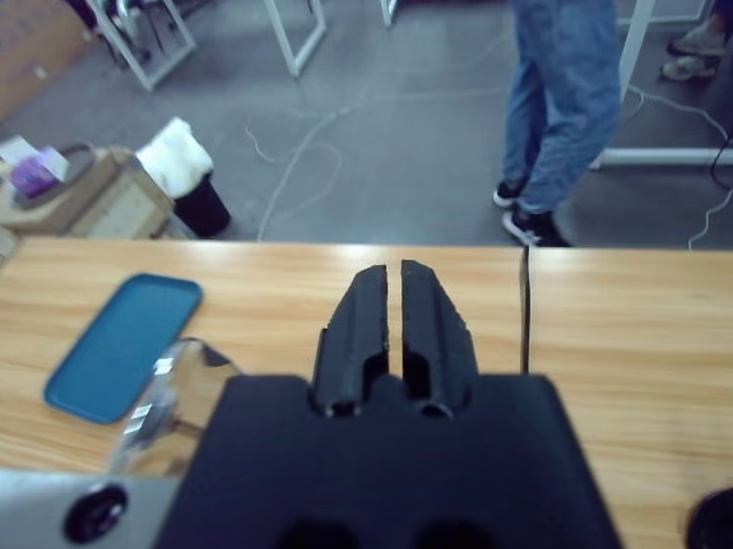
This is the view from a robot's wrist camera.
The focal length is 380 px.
camera-to-person at (562, 91) distance: 3 ft
the spot at (417, 204) vs the spot at (9, 128) farther: the spot at (9, 128)
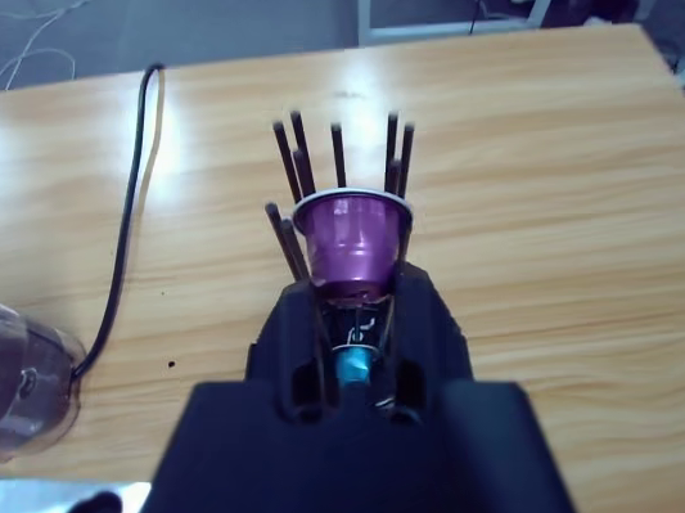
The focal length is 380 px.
camera-to-spot at (465, 269) distance: 1 ft
the spot at (67, 34) vs the spot at (204, 291) farther: the spot at (67, 34)
